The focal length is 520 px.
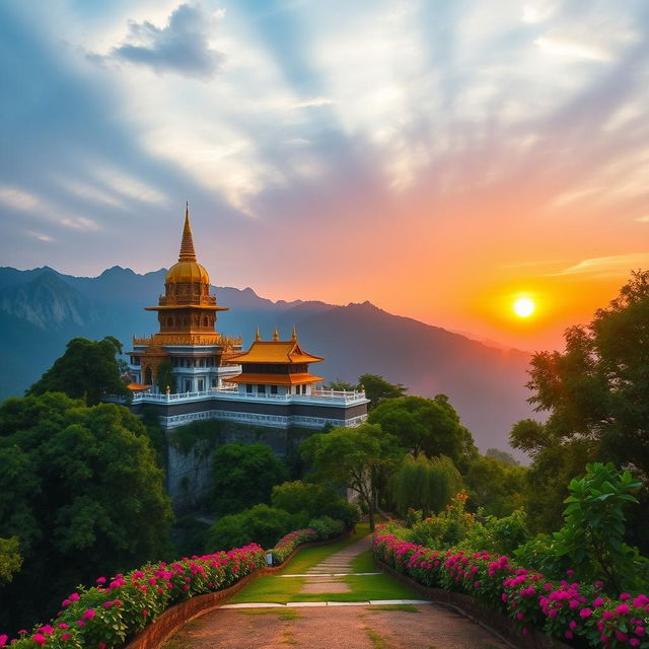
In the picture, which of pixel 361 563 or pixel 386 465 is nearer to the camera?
pixel 361 563

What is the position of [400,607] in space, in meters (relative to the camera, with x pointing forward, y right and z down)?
(9.36, 1.36, 5.09)

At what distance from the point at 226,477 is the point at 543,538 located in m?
22.0

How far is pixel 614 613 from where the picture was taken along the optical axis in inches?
210

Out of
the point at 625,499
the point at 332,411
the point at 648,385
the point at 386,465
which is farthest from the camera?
the point at 332,411

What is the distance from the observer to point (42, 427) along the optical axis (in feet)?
75.0

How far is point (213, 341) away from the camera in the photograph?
1558 inches

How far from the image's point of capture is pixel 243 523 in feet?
72.2

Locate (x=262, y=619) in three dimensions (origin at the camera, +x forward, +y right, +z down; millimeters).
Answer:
(8383, -1003, 4738)

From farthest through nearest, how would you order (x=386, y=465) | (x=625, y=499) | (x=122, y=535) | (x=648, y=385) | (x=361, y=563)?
(x=386, y=465) → (x=122, y=535) → (x=361, y=563) → (x=648, y=385) → (x=625, y=499)

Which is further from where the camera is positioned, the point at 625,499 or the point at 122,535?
the point at 122,535

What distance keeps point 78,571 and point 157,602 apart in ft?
52.1

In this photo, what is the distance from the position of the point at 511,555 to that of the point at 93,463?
17.5 meters

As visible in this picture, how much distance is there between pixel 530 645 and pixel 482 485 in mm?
25487

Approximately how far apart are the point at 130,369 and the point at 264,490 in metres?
17.8

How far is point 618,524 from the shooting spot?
241 inches

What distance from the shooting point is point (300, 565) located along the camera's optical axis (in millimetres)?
16938

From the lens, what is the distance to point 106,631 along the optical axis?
6.17m

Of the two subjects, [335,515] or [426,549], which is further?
[335,515]

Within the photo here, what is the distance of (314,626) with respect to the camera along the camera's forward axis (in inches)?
311

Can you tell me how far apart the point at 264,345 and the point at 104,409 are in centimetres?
1300

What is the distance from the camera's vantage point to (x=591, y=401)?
13.2 metres

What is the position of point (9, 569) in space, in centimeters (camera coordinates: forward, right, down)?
(1709, -1033, 803)
